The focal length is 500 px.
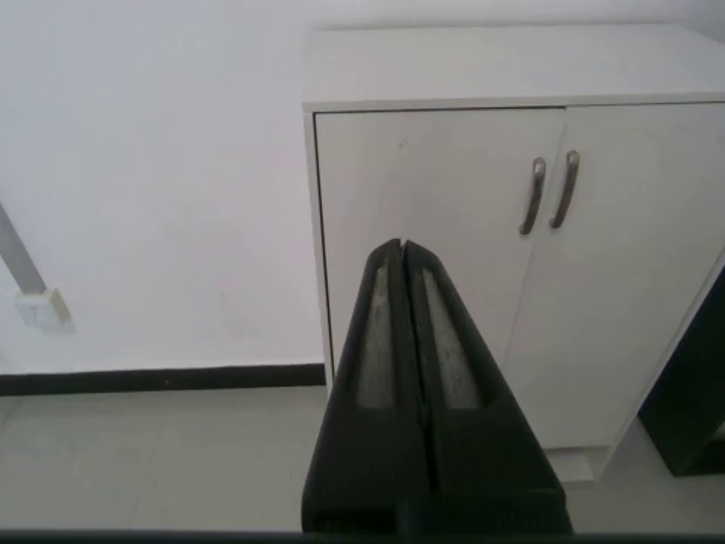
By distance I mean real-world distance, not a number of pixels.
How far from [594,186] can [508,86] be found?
0.491ft

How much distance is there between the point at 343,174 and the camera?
505mm

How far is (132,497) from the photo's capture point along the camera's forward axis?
0.972 metres

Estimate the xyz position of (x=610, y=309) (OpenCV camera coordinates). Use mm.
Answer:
(331, 50, 660)

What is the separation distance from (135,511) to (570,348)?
33.75 inches

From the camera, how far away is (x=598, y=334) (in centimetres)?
69.2

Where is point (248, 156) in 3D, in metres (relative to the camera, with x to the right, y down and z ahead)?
(-0.184, -0.185, 0.799)

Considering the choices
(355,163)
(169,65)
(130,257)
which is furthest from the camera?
(130,257)

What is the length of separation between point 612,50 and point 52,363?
1.186 meters

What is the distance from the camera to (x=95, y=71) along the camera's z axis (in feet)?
2.328

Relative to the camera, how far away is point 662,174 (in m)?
0.536

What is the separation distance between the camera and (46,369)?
3.571 ft

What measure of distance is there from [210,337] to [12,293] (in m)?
0.379

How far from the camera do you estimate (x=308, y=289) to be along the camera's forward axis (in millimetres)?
975

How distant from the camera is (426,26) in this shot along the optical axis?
69.5 cm

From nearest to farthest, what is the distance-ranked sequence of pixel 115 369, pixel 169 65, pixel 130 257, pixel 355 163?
pixel 355 163 < pixel 169 65 < pixel 130 257 < pixel 115 369

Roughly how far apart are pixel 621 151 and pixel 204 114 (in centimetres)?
57.5

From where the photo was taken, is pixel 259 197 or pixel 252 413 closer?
pixel 259 197

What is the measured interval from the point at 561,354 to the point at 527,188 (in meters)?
0.298

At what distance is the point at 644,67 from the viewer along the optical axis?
540 millimetres

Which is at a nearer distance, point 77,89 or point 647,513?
point 77,89

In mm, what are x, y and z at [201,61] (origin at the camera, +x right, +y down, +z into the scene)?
(-230, -300, 709)
